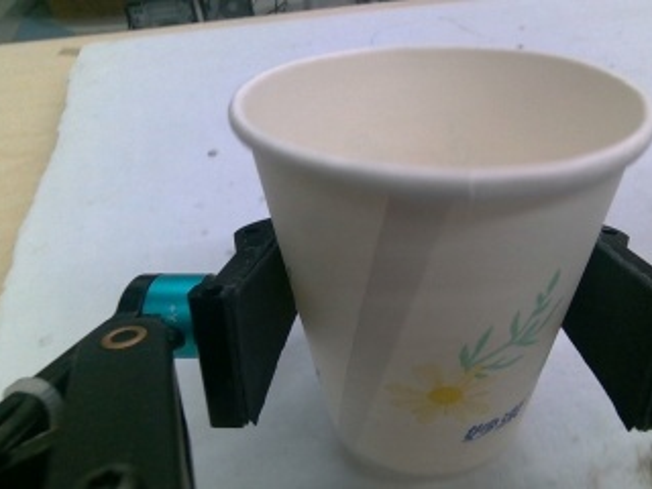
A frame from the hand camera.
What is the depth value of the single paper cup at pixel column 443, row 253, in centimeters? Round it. Approximately 6 cm.
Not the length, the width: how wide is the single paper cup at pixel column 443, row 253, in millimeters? Approximately 57 mm.
